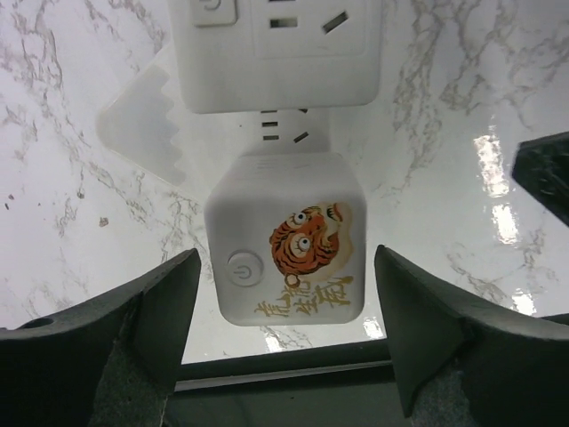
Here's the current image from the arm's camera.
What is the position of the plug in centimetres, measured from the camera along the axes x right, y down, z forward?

(-0.7, -0.5, 11.6)

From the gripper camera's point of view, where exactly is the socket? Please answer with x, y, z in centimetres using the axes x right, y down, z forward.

(-0.4, -4.5, 9.7)

